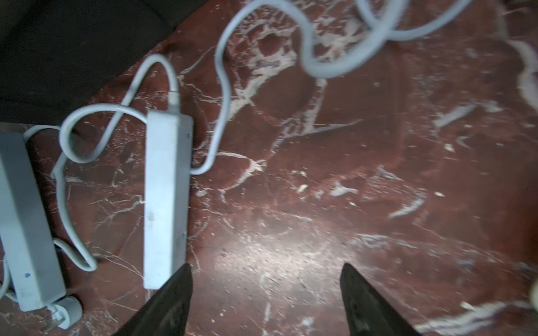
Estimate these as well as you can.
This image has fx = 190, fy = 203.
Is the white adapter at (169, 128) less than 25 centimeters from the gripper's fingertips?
Yes
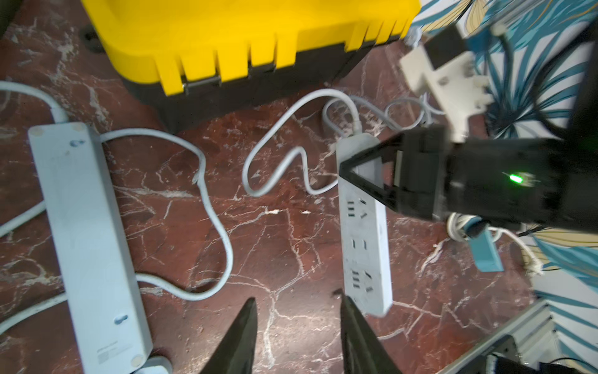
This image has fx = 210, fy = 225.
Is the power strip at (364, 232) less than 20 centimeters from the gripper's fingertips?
Yes
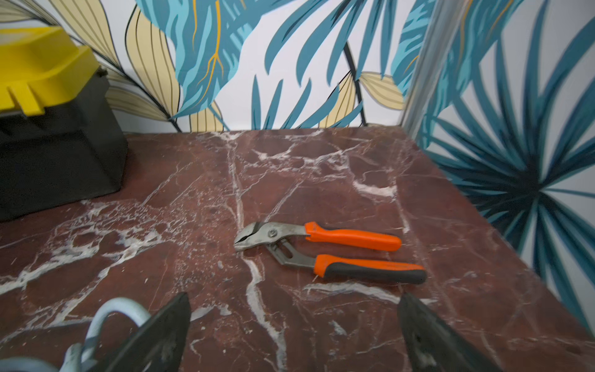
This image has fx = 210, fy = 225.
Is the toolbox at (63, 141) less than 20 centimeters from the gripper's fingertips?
No
